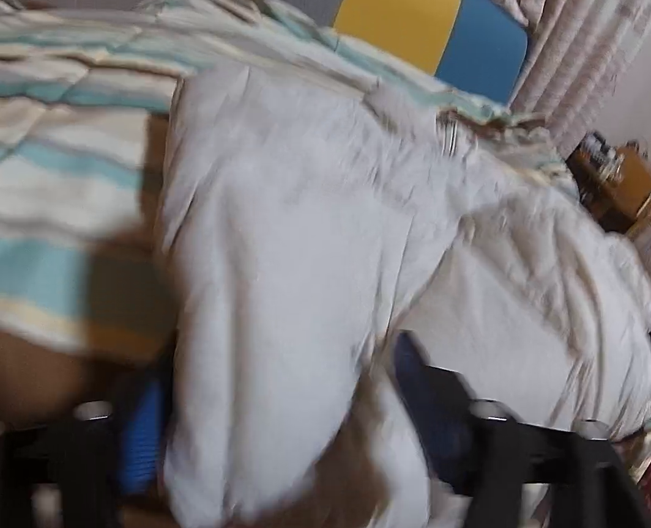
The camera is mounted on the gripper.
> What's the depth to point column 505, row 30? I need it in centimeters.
Point column 505, row 30 sits about 107.7 cm away.
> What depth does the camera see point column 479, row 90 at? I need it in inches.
46.9 in or so.
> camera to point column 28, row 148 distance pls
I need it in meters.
0.198 m.
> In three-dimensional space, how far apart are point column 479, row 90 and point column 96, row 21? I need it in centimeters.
Just about 123.3 cm.
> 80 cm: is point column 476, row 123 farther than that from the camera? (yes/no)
Yes.
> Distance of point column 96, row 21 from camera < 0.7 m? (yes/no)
Yes.
